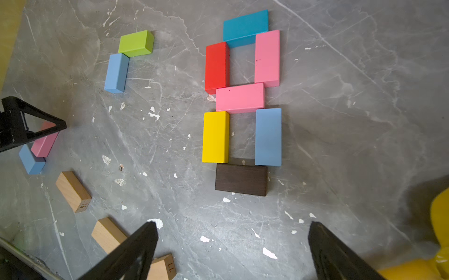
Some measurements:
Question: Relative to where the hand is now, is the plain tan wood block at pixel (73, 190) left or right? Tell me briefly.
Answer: Going by the photo, left.

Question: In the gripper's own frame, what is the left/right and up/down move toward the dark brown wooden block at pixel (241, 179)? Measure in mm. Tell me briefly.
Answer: Move 13 mm to the right and 28 mm down.

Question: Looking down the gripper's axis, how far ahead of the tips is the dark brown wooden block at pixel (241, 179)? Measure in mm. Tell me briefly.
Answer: 79 mm ahead.

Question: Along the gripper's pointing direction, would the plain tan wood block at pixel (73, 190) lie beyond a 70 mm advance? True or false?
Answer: true

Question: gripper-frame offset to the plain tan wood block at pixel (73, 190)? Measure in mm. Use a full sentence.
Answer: The gripper should go 257 mm to the left, 94 mm down and 132 mm forward.

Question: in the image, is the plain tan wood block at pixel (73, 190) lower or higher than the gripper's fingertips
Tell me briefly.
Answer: In the image, the plain tan wood block at pixel (73, 190) appears higher than the gripper's fingertips.

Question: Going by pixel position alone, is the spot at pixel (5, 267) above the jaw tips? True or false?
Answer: False.

